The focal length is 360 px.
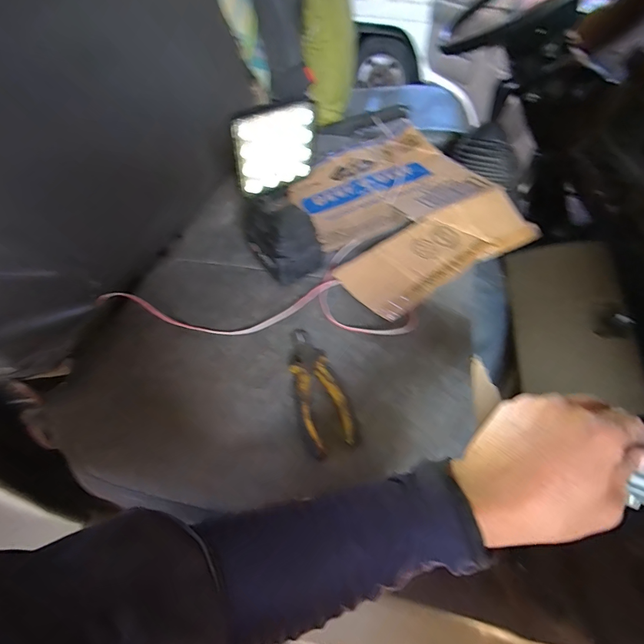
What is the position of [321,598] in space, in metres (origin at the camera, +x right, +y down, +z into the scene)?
(0.000, 0.186, 0.245)

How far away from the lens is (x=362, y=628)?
2.094ft

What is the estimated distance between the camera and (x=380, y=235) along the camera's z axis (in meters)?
0.598

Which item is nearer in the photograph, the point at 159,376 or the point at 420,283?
the point at 159,376

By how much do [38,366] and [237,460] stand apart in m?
0.221

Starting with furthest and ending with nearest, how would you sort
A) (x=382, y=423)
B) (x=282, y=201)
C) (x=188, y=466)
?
1. (x=282, y=201)
2. (x=382, y=423)
3. (x=188, y=466)

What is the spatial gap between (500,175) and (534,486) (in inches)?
32.98

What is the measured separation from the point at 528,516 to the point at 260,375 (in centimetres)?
29.1

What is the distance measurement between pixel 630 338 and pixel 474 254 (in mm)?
339

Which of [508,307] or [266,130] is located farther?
[508,307]

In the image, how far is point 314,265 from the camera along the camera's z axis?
54.9 centimetres

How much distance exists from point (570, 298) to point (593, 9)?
0.872 metres

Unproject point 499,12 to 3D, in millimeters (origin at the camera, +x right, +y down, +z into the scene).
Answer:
(455, -795, 932)

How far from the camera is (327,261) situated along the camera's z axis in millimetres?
561

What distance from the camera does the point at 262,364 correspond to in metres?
0.437

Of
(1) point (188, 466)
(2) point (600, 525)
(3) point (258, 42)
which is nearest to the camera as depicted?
(2) point (600, 525)

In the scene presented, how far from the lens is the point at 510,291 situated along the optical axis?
0.772m

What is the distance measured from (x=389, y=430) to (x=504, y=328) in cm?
47.2

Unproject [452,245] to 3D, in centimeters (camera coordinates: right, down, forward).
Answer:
(21.3, -12.6, 59.4)

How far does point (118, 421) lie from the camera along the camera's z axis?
1.265 feet

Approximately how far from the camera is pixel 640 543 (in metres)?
0.630

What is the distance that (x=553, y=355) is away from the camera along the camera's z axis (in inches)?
27.58

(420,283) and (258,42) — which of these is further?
(258,42)
